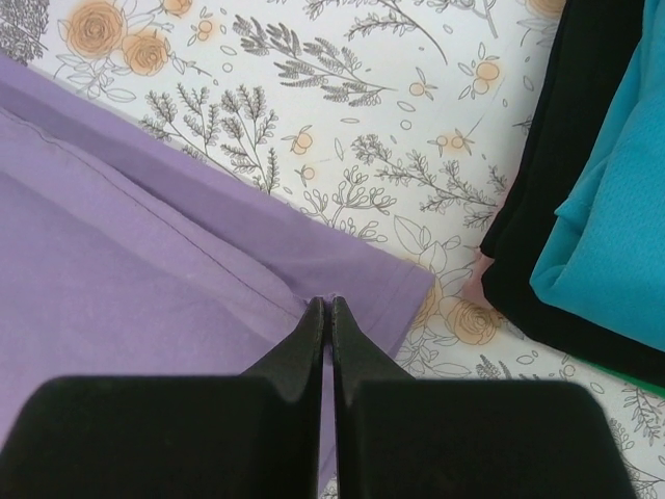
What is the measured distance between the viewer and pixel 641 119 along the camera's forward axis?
0.409 feet

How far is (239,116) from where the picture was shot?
0.250m

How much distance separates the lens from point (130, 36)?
262 millimetres

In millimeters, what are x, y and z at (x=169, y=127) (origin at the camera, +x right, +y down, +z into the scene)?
(-102, -79, 254)

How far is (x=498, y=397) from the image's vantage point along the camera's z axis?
1.30 inches

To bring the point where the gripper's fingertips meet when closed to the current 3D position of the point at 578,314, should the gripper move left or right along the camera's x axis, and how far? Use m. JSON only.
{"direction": "right", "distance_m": 0.084}

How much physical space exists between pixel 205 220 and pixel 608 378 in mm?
242

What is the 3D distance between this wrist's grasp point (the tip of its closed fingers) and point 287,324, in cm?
8.5

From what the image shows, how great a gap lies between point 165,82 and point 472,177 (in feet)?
0.650

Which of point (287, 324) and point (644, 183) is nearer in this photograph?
point (644, 183)

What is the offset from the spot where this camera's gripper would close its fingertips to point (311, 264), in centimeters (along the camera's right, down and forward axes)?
(-1.1, -1.3, 8.6)

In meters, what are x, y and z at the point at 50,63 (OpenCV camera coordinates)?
(-0.186, -0.125, 0.265)

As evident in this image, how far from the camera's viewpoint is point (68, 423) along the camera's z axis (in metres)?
0.032

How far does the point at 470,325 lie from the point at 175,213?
18.4 cm

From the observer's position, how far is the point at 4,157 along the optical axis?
0.258 metres

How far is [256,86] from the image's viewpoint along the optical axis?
0.823 ft

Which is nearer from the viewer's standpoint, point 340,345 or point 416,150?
point 340,345

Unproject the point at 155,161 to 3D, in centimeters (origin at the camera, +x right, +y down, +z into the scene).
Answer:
(-11.0, -5.7, 25.1)

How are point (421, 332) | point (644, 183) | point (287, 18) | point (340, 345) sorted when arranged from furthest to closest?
point (287, 18) > point (421, 332) > point (644, 183) > point (340, 345)

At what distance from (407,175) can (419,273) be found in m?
0.058

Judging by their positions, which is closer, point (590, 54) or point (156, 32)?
point (590, 54)

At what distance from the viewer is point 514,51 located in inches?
9.36

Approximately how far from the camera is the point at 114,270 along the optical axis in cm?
24.9

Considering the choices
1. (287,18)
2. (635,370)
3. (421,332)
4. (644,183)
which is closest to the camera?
(644,183)

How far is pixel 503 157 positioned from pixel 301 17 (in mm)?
150

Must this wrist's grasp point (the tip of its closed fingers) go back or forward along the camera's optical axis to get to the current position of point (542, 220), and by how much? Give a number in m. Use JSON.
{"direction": "forward", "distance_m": 0.019}

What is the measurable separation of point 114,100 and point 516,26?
0.252m
